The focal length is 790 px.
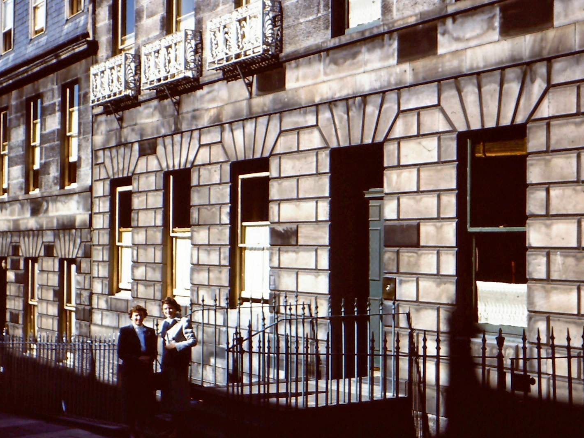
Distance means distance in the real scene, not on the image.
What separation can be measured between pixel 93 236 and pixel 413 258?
9023 millimetres

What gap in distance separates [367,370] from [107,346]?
5.37 meters

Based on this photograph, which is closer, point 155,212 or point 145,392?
point 145,392

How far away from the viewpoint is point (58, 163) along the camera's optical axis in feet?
59.4

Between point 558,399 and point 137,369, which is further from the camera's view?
point 137,369

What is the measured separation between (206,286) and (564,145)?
23.0ft

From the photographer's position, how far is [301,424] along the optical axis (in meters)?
8.38

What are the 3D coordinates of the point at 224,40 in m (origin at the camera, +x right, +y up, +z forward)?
(-1.08, 2.84, 12.63)

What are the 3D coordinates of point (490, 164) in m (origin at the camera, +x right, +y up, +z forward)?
(2.31, 0.63, 9.22)

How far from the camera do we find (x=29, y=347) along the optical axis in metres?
13.9

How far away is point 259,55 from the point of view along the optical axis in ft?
39.0

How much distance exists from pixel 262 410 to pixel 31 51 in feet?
45.5

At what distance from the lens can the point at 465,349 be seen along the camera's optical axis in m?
9.11

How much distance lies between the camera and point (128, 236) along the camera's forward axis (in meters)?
16.0

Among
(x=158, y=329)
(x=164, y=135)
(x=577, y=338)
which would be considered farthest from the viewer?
(x=164, y=135)

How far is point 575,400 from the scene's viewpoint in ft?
26.0

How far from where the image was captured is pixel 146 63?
14.8 m

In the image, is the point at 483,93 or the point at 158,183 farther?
the point at 158,183

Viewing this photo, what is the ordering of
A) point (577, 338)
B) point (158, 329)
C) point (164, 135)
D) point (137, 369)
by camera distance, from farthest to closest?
1. point (164, 135)
2. point (158, 329)
3. point (137, 369)
4. point (577, 338)

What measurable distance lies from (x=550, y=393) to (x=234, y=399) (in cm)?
351

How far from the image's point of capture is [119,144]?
15826mm

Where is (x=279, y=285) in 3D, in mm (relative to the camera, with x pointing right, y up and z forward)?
(-189, -993, 11772)

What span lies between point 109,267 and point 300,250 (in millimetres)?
6142
